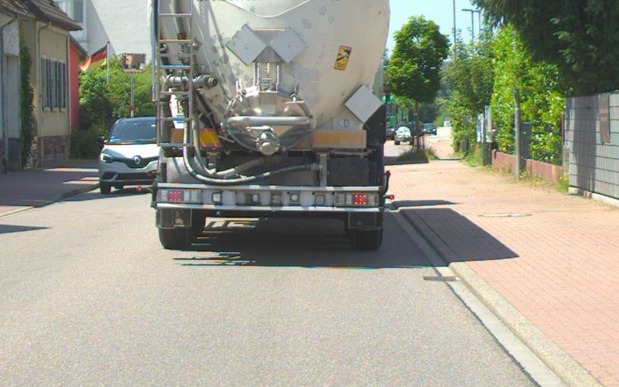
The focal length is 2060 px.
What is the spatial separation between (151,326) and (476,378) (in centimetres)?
357

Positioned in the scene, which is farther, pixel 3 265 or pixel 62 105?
pixel 62 105

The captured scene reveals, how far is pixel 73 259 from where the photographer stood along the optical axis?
2195 cm

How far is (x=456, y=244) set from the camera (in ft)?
78.5

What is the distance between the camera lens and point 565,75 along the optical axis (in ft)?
125

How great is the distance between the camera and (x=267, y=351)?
13252mm

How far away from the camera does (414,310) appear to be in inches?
643

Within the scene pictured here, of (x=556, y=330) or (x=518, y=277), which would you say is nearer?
(x=556, y=330)

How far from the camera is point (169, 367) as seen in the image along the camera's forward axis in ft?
40.8

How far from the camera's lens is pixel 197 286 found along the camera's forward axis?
18.4 m

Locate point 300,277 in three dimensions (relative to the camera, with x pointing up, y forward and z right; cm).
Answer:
(-79, 1950, -8)

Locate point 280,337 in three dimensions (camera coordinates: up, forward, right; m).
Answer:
(-0.98, 14.14, -0.20)

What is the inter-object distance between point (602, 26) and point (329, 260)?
45.2ft

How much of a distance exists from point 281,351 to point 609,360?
2.10 m

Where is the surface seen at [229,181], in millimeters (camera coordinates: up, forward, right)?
(117, 20342, -786)

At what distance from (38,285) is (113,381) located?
685 centimetres

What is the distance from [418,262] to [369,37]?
2427mm

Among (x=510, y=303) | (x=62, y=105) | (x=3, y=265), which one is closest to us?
(x=510, y=303)

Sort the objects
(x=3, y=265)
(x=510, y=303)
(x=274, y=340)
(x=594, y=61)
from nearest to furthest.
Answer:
(x=274, y=340) < (x=510, y=303) < (x=3, y=265) < (x=594, y=61)

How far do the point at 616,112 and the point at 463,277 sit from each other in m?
14.8

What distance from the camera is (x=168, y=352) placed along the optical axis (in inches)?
517

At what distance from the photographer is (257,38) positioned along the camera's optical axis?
2033 cm

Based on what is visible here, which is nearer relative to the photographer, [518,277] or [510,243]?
[518,277]
